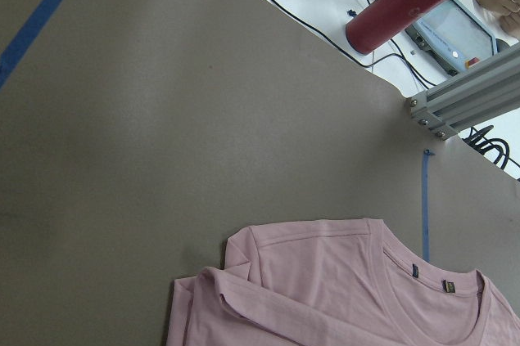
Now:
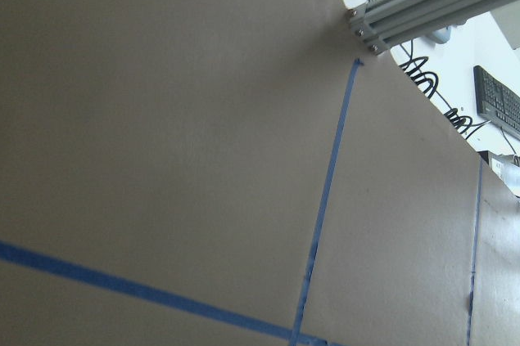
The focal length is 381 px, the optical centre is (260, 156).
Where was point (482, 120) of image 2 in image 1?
out of view
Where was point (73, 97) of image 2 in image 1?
out of view
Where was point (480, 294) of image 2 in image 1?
out of view
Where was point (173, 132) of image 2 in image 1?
out of view
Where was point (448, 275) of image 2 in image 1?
out of view
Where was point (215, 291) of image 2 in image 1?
out of view
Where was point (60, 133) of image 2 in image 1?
out of view
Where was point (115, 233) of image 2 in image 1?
out of view
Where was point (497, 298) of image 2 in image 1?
out of view
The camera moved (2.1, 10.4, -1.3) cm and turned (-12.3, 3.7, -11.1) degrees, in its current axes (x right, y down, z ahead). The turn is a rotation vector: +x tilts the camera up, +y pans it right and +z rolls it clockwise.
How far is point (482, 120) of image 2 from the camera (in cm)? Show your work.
Same point in image 1: out of view, so can't triangulate
Depth ≈ 89.1 cm
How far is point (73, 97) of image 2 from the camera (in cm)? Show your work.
Same point in image 1: out of view, so can't triangulate
Depth ≈ 24.6 cm
